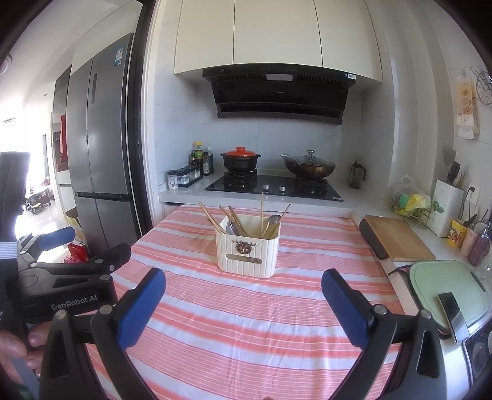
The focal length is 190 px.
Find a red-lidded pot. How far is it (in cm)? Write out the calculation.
Position in the image: (240, 160)
Endpoints: (223, 159), (257, 159)
Apparent size = 257 - 223 = 34 px
Actual size ≈ 20.4 cm
Distance = focal length * actual size / apparent size = 190 * 20.4 / 34 = 114.0 cm
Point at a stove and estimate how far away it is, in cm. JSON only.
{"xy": [238, 182], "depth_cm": 113.1}
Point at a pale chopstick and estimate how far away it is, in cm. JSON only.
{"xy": [217, 227], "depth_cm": 49.3}
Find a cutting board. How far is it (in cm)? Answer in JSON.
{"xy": [400, 242], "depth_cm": 48.0}
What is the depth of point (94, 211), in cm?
113.8
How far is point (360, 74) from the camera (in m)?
0.69
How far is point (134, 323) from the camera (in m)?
0.07
